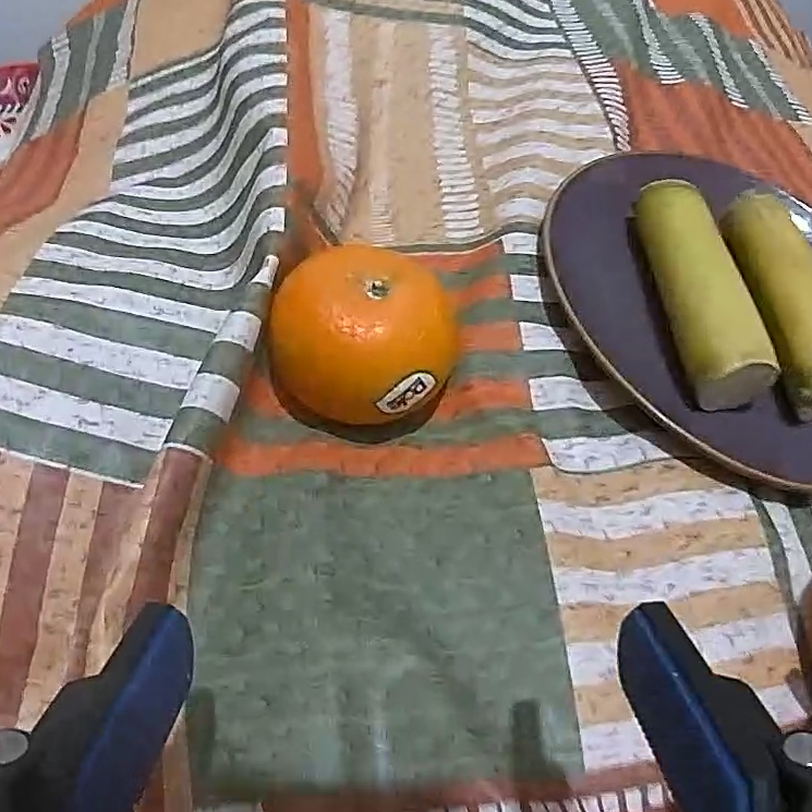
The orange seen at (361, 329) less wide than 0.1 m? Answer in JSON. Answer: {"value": true}
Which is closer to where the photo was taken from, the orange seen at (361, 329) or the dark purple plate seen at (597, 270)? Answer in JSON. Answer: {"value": "orange"}
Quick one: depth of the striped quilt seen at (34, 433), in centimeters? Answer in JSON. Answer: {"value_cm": 19.1}
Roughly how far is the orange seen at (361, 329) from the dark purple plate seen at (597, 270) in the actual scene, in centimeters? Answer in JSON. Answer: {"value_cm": 11.5}
